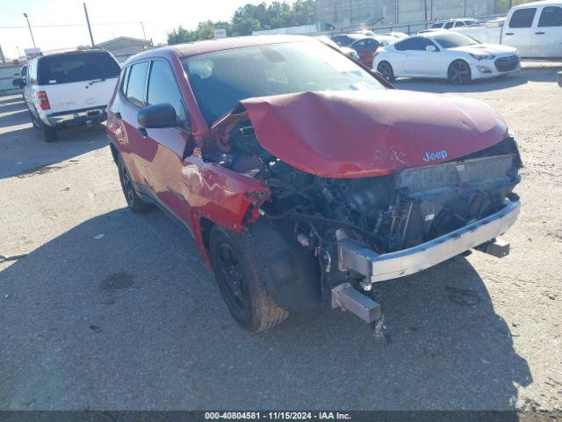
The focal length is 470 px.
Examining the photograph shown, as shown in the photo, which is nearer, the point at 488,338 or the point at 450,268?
the point at 488,338

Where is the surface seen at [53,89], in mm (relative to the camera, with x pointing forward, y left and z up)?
(11180, 5432, 2899)

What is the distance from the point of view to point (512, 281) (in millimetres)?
3664

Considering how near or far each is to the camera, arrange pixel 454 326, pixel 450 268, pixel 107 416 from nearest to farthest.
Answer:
pixel 107 416
pixel 454 326
pixel 450 268

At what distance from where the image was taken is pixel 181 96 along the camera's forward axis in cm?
373

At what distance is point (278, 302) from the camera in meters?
2.83

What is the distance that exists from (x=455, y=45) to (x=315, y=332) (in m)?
13.4

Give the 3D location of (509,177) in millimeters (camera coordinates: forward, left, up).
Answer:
(3256, -1588, 235)

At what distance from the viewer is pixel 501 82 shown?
1360cm

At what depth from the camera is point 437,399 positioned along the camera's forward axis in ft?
8.54

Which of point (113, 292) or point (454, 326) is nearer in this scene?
point (454, 326)

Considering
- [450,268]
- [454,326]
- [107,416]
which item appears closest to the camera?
[107,416]

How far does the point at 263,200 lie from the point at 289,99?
0.73 metres

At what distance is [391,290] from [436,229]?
37.0 inches

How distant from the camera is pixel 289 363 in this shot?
3.02 metres

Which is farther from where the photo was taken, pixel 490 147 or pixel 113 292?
pixel 113 292

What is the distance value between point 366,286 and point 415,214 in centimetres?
50

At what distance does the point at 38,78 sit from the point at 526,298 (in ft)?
38.1

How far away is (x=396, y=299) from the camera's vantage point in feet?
11.7

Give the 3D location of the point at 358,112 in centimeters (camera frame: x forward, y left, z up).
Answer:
(293, -49, 62)

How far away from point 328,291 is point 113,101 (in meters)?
4.18

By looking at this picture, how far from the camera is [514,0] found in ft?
202

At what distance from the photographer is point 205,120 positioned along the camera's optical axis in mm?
3502
